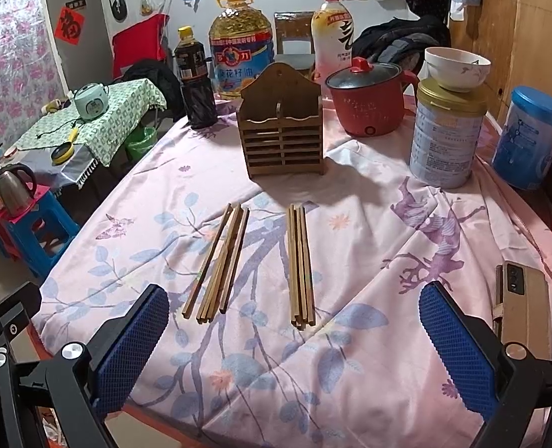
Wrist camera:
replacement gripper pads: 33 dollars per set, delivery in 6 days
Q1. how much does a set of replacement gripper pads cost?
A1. 33 dollars

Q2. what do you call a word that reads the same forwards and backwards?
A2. a palindrome

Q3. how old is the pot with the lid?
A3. there's no way to tell its age from the photo.

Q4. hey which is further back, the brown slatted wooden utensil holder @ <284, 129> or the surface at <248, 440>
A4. The brown slatted wooden utensil holder @ <284, 129> sits farther back.

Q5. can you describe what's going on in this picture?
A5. a table is covered with a pale floral cloth, with two groups of thin sticks laid out in the middle and a wooden slatted holder behind them. bottles, a lidded red pot and a couple of tubs stand toward the back. black gripper parts poke in from the left and right edges.

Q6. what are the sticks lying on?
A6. they're on a table covered with a pale pink cloth that has a floral pattern.

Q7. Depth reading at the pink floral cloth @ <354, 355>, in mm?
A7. Around 316 mm.

